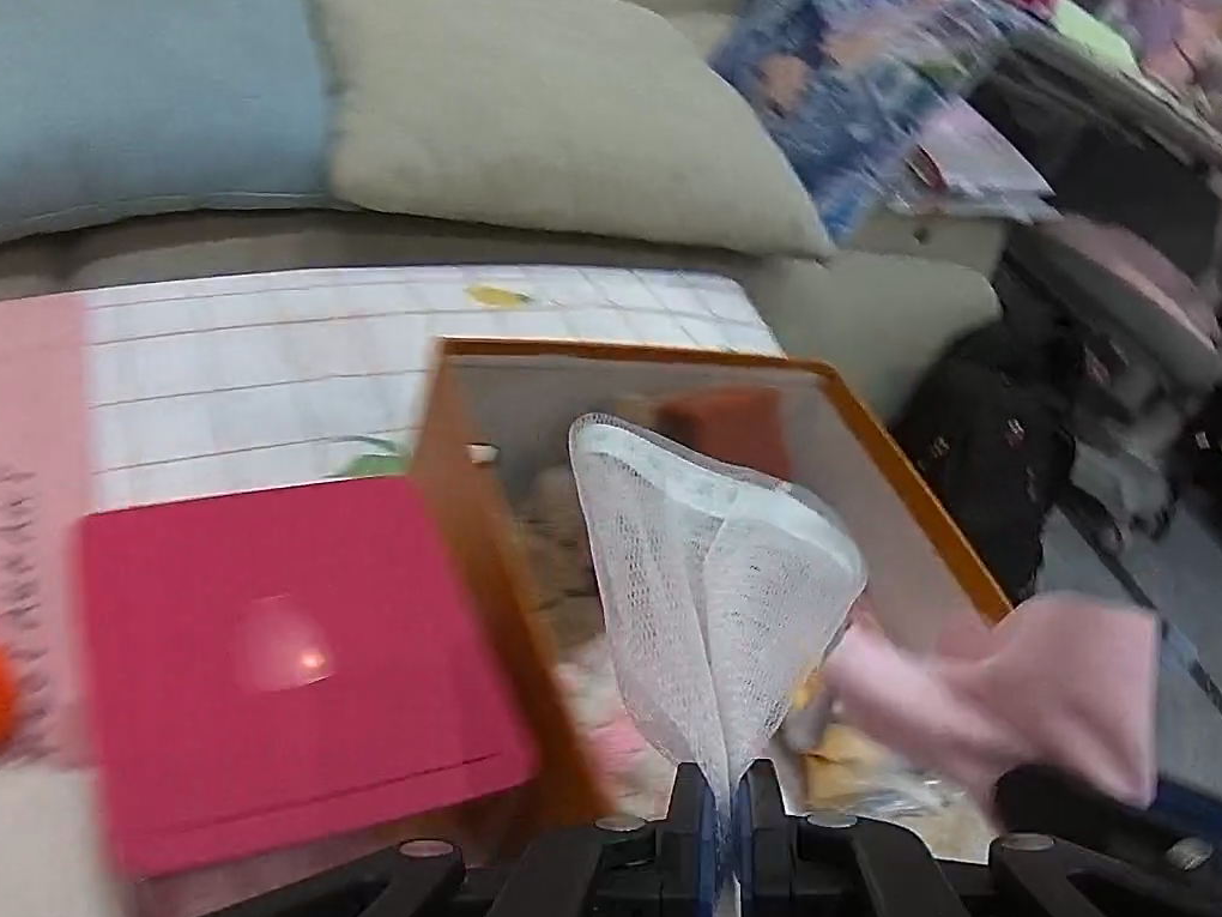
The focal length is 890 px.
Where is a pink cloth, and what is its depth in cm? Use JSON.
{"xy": [1046, 687], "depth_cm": 16.5}
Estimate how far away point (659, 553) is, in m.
0.166
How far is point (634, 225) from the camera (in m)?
0.659
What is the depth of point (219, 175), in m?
0.473
